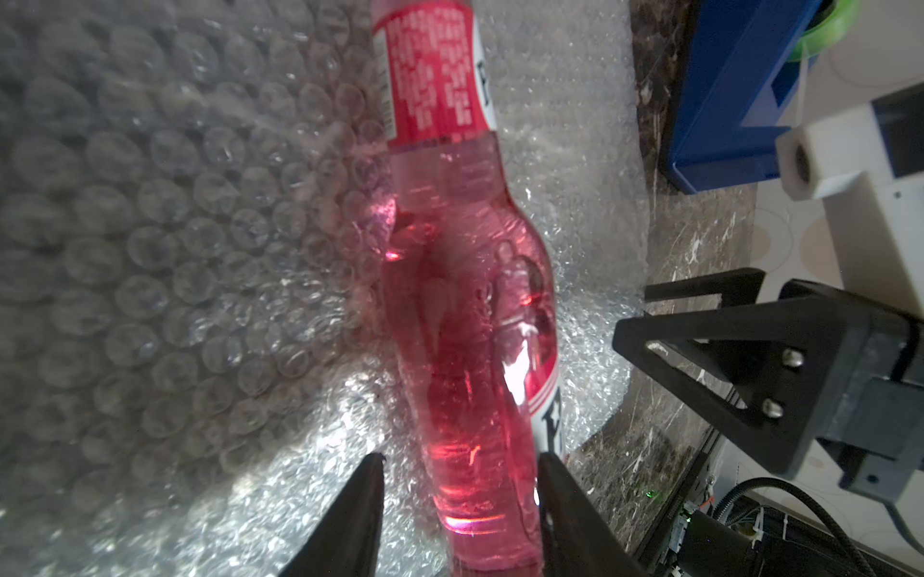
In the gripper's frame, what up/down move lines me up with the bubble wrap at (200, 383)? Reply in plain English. The up/down offset of the bubble wrap at (200, 383) from the tool axis, in gripper coordinates, is 1.0 inches up.
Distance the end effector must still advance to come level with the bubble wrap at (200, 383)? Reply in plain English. 0.2 inches forward.
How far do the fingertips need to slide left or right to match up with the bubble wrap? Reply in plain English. 2.8 inches to the left to line up with the bubble wrap.
